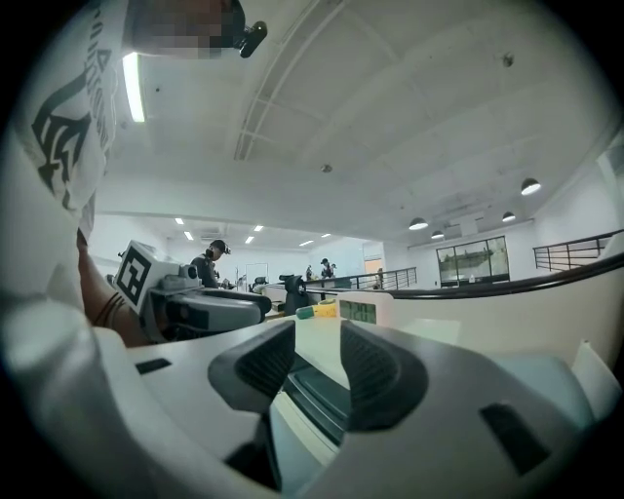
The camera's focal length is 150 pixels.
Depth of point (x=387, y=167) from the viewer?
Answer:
312 centimetres
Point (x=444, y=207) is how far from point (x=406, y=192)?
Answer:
193 centimetres
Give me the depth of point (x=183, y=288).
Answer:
15 centimetres
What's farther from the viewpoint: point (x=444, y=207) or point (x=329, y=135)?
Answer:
point (x=444, y=207)
